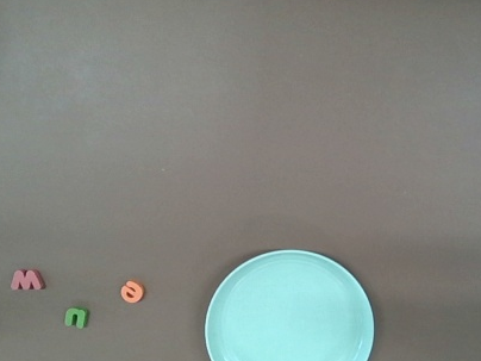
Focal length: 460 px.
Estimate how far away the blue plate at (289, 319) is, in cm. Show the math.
True size ≈ 19.9 cm
Edges: (205, 330), (373, 330)
Size in pixels = 373 - 205 = 168 px
Depth = focal length * true size / size in pixels = 460 * 19.9 / 168 = 54.5 cm
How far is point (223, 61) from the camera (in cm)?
51.9
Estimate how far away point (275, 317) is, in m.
0.559
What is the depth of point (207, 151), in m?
0.535
